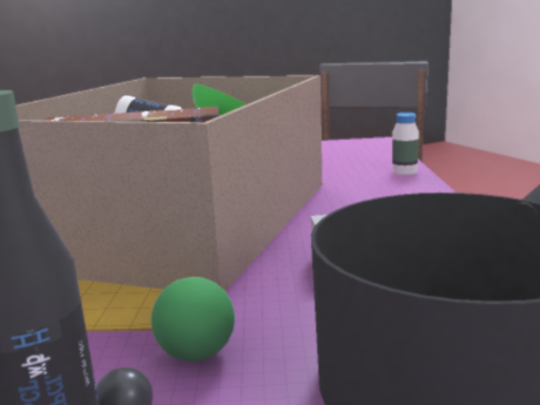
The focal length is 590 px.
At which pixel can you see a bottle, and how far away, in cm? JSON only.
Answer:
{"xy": [405, 144], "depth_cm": 96.3}

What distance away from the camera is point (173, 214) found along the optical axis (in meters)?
0.565

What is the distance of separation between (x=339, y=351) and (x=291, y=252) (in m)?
0.313

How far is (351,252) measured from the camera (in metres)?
0.477

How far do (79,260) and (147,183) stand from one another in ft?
0.423

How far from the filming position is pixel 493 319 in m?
0.304

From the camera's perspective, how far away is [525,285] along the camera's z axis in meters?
0.470

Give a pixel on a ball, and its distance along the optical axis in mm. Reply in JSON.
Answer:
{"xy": [123, 397], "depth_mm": 379}

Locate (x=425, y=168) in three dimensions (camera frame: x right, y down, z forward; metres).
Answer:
(0.268, -0.058, 1.010)

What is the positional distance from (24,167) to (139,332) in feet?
0.849

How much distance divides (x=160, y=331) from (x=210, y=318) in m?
0.040

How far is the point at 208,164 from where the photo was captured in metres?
0.537

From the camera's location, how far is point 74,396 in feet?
1.055

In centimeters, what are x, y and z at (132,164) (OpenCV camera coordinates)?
(-13.2, -3.6, 56.4)

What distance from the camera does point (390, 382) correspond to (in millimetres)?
339

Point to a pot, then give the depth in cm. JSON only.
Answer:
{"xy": [463, 353], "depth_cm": 31.3}

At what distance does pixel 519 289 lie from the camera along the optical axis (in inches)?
18.70
